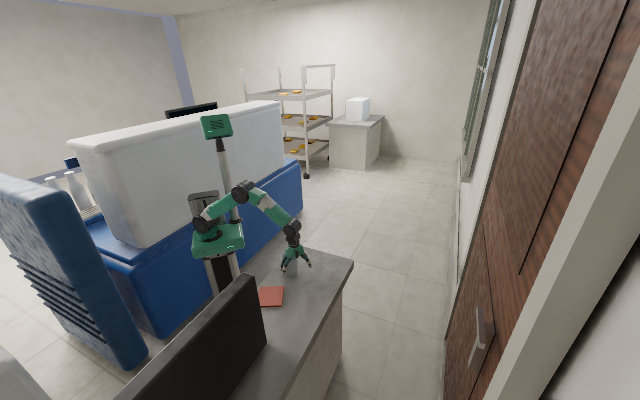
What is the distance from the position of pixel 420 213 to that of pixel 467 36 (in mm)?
3179

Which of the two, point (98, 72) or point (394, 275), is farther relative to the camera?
point (98, 72)

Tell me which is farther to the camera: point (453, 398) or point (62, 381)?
point (62, 381)

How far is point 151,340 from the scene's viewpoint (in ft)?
6.891

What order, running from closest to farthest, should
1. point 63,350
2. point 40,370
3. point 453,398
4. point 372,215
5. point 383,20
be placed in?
1. point 453,398
2. point 40,370
3. point 63,350
4. point 372,215
5. point 383,20

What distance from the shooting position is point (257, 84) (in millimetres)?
6520

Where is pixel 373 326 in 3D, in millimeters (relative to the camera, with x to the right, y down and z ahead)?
(428, 1012, 2146)

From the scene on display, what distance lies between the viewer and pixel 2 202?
4.528ft

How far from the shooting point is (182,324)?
87.48 inches

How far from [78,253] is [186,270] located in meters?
0.775

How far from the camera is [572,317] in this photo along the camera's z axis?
0.493m

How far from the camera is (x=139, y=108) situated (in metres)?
7.089

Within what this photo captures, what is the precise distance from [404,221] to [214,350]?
3.055 meters

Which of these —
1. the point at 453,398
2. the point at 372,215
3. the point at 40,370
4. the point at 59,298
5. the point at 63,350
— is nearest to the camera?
the point at 453,398

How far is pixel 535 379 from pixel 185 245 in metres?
2.138

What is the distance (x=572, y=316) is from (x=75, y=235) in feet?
6.566

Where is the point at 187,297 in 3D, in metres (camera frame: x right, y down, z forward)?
(-1.084, 0.798, 2.196)

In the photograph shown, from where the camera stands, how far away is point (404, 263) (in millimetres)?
2797

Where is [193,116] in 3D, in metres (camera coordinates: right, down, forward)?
(-1.044, -0.689, 2.216)

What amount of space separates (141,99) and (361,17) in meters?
5.927

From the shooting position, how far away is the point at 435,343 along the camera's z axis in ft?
6.566

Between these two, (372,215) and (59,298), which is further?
(372,215)

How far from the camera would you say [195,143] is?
2034mm
